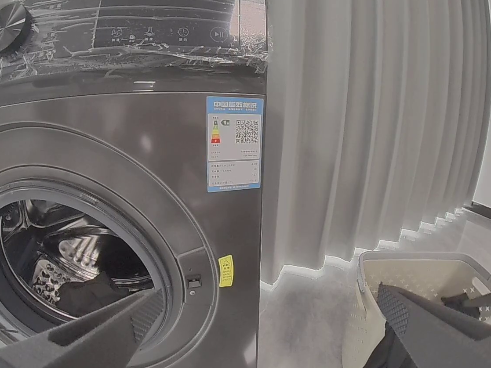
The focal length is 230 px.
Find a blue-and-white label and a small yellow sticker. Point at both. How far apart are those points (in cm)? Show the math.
Blue-and-white label: pixel (234, 118), depth ≈ 25.4 cm
Small yellow sticker: pixel (226, 264), depth ≈ 30.2 cm
Gap across the image ≈ 18.8 cm
Depth gap = 30.2 - 25.4 = 4.8 cm
Distance = √(gap across the image² + depth gap²) = √(18.8² + 4.8²) = 19.4 cm
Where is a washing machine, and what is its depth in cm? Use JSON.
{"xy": [79, 135], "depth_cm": 19.9}
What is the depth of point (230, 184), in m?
0.274
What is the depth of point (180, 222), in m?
0.269
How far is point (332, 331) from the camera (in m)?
0.681
